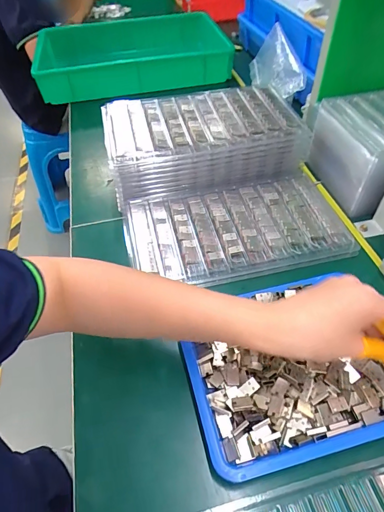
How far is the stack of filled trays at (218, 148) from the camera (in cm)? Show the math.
Endpoints: (109, 160), (302, 119)
Real size: about 31.6 cm
Size in pixels = sqrt((302 - 109)^2 + (160 - 119)^2) = 197 px
Focal length: about 350 px
Depth = focal length * real size / size in pixels = 350 * 31.6 / 197 = 56.1 cm
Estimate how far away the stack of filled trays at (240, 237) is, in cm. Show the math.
Endpoints: (127, 251), (338, 216)
Real size: about 30.2 cm
Size in pixels = sqrt((338 - 127)^2 + (251 - 216)^2) = 214 px
Depth = focal length * real size / size in pixels = 350 * 30.2 / 214 = 49.4 cm
